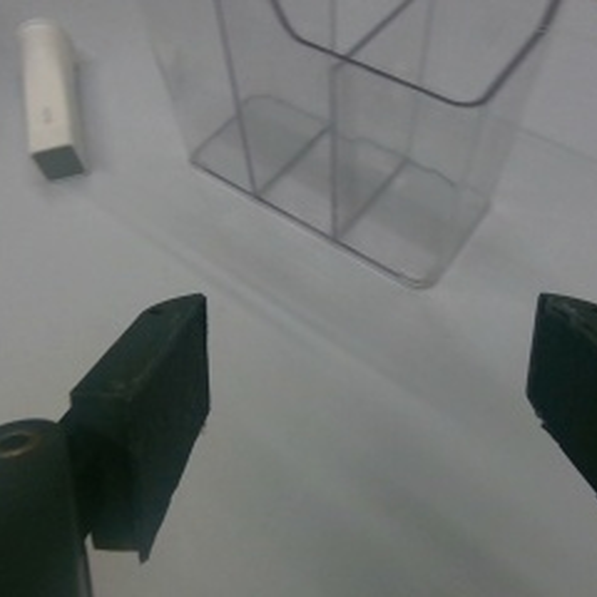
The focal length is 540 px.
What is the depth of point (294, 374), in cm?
19.1
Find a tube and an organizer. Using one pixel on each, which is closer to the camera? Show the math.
Tube: at (50, 100), depth ≈ 24.1 cm
Organizer: at (371, 118), depth ≈ 15.3 cm
Depths: 15.3 < 24.1
Closer to the camera: organizer
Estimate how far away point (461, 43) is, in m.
0.195
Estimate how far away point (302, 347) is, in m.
0.197
